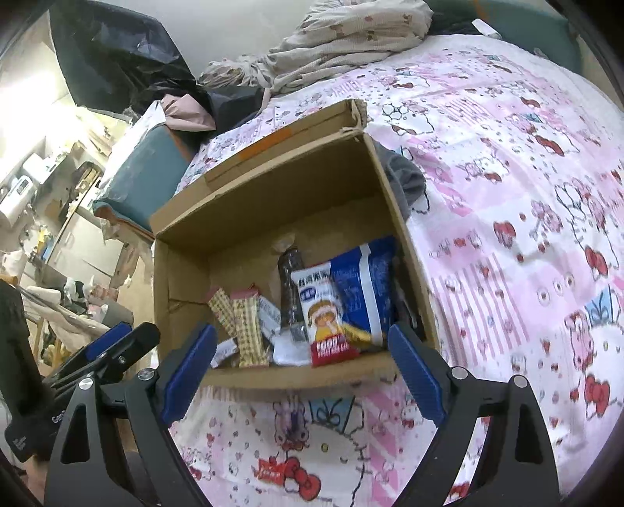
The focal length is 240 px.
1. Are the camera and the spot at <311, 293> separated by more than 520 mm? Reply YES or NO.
NO
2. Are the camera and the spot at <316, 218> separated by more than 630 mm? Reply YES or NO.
NO
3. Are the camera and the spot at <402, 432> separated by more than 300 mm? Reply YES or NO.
NO
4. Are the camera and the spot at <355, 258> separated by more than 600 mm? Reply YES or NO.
NO
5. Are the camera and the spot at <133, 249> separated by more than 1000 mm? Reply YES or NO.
YES
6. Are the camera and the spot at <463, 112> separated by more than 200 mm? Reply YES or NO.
YES
